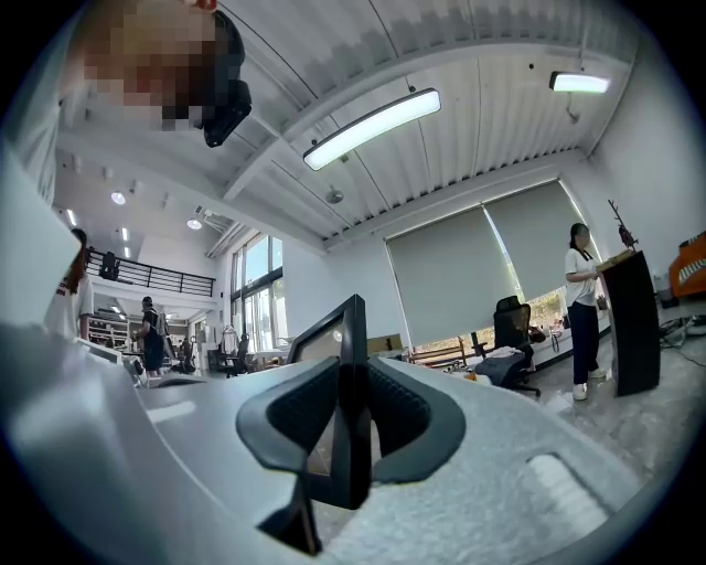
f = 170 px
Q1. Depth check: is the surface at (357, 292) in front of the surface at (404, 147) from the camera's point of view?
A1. No

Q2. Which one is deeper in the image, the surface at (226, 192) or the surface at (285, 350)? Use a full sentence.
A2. Looking at the surface at (285, 350) and the surface at (226, 192), the one further back is the surface at (285, 350).

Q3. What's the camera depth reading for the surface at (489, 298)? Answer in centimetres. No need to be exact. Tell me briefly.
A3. The depth of the surface at (489, 298) is 190 cm.

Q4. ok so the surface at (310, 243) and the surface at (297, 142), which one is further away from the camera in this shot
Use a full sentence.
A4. Given the surface at (310, 243) and the surface at (297, 142), the farther one from the lens is the surface at (310, 243).

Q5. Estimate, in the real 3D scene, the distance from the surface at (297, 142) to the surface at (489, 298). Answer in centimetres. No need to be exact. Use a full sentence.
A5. As the crow flies, the surface at (297, 142) to the surface at (489, 298) is 290 cm.

